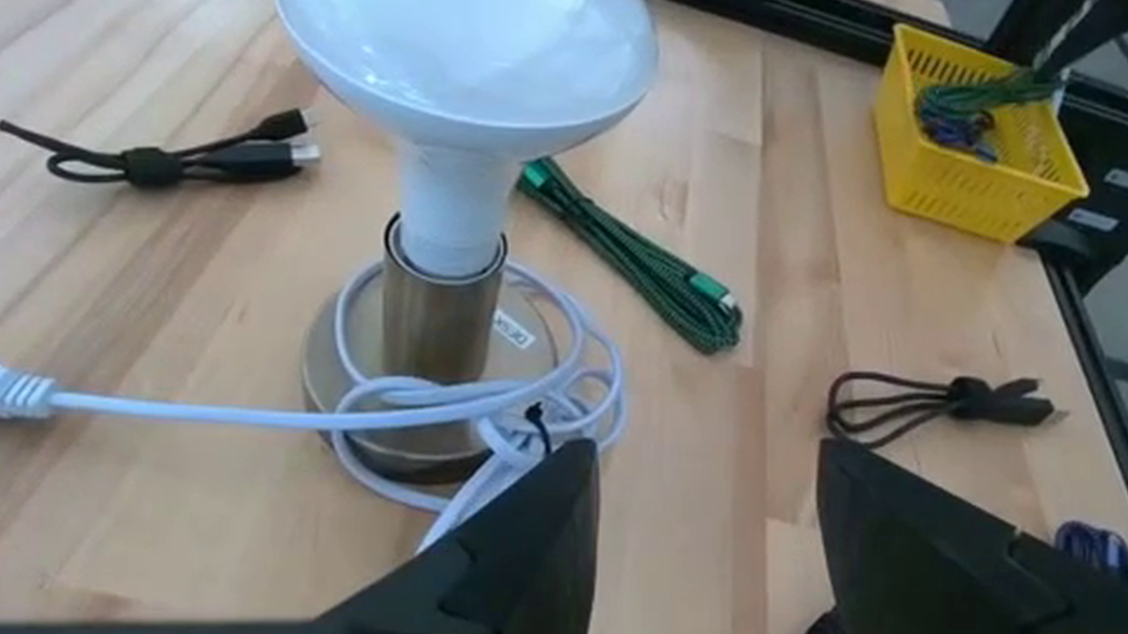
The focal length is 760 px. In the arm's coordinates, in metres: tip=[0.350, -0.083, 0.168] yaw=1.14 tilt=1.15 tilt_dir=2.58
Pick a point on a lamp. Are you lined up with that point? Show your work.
Lamp: pixel (469, 24)
Going straight down, the gripper lands: below the image
Offset right in the image ≈ -0.055 m
Offset up in the image ≈ 0.115 m
Image right, in the arm's axes = (cos(yaw), sin(yaw)) = (cos(1.14), sin(1.14)) = (0.418, 0.909)
Image up, in the arm's axes = (-sin(yaw), cos(yaw)) = (-0.909, 0.418)
Move = offset right · image right + offset up · image up = -0.055 · (0.418, 0.909) + 0.115 · (-0.909, 0.418) = (-0.128, -0.002) m
Target = tip + move = (0.350, -0.083) + (-0.128, -0.002) = (0.222, -0.085) m
Distance to move = √((-0.128)² + (-0.002)²) = 0.128 m
Lined up (within 0.02 m)? 0.128 ≥ 0.02, so no
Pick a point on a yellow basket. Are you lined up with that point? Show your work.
Yellow basket: pixel (995, 200)
Going straight down, the gripper lands: below the image
Offset right in the image ≈ 0.242 m
Offset up in the image ≈ 0.323 m
Image right, in the arm's axes = (cos(yaw), sin(yaw)) = (cos(1.14), sin(1.14)) = (0.418, 0.909)
Image up, in the arm's axes = (-sin(yaw), cos(yaw)) = (-0.909, 0.418)
Move = offset right · image right + offset up · image up = 0.242 · (0.418, 0.909) + 0.323 · (-0.909, 0.418) = (-0.192, 0.355) m
Target = tip + move = (0.350, -0.083) + (-0.192, 0.355) = (0.158, 0.272) m
Distance to move = √((-0.192)² + 0.355²) = 0.404 m
Lined up (within 0.02 m)? 0.404 ≥ 0.02, so no
